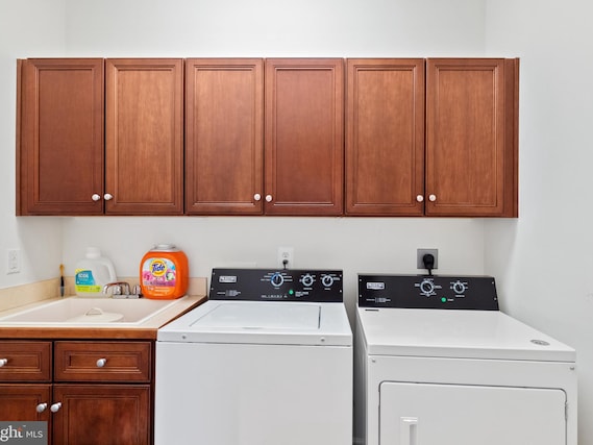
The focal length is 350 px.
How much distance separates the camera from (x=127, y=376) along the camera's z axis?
141 cm

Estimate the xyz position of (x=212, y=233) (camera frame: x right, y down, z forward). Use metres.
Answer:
(-0.49, 0.07, 2.07)

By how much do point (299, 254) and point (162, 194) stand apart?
2.63 ft

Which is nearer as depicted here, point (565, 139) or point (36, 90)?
point (565, 139)

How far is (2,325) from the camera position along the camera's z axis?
4.79ft

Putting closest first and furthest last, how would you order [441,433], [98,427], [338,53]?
1. [441,433]
2. [98,427]
3. [338,53]

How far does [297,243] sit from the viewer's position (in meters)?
2.04

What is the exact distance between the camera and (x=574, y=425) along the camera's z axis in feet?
3.63

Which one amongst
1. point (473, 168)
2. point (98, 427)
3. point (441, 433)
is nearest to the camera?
point (441, 433)

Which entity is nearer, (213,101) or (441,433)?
(441,433)

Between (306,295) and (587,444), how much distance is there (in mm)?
1252

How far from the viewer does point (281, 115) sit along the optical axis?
68.1 inches

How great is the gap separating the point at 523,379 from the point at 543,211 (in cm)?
72

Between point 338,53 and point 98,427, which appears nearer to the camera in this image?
point 98,427

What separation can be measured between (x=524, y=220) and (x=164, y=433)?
5.76 feet

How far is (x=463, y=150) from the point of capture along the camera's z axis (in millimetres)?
1670

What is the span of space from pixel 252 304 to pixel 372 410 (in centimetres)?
82

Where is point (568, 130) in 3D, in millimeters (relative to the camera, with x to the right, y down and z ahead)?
(1038, -350, 1310)

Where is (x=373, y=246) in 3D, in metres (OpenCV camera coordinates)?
(0.45, 0.14, 2.02)

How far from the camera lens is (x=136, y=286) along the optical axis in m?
2.04

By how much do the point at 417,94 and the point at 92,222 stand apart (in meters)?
1.93

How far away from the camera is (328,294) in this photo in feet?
6.17

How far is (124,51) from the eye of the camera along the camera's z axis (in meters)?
2.08
